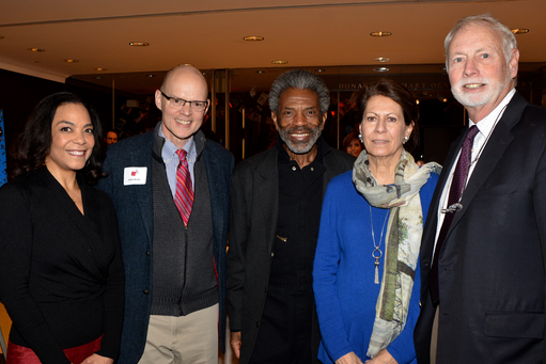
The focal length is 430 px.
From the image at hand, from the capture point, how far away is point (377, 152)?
187 centimetres

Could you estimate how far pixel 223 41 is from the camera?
685 centimetres

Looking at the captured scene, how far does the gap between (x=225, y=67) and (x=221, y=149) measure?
7538 mm

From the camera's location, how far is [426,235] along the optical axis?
1726mm

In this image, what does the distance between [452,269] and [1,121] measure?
5.10 metres

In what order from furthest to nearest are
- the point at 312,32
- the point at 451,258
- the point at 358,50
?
the point at 358,50
the point at 312,32
the point at 451,258

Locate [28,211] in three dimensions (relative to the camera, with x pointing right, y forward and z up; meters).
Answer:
(-0.98, 1.71, -0.12)

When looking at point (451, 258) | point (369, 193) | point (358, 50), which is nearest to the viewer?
point (451, 258)

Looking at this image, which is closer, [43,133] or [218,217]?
[43,133]

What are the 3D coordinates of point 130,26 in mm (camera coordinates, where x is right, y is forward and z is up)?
(-1963, 5860, 2154)

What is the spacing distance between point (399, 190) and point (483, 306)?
1.83 feet

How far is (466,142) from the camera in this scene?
5.56ft

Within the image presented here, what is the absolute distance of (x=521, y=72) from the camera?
914cm

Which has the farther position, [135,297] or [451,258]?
[135,297]

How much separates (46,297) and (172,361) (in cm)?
79

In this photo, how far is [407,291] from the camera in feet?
5.82

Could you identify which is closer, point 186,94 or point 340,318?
point 340,318

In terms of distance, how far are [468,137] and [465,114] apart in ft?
28.1

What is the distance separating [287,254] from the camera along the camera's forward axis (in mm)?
2183

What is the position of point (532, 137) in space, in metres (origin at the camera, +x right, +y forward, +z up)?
(0.84, 1.40, 0.15)

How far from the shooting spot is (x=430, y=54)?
805 centimetres

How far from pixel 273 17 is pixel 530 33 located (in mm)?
3982

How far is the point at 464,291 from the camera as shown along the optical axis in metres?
1.47
